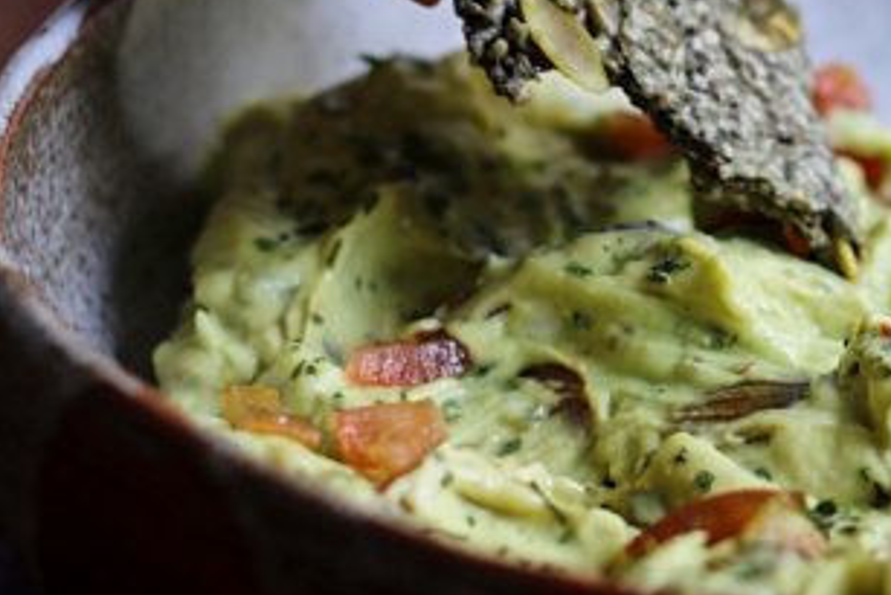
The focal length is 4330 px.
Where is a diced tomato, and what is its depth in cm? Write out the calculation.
Pixel: (724, 518)
Edges: (634, 538), (802, 503)
Span in pixels = √((802 - 634)² + (538 - 503)²) = 172 px
Real span ≈ 1.6 cm
Depth = focal length × real span / span in pixels = 4330 × 1.6 / 172 = 40.3 cm
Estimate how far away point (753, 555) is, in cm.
37.9
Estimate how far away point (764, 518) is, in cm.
38.7
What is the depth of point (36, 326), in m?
0.391
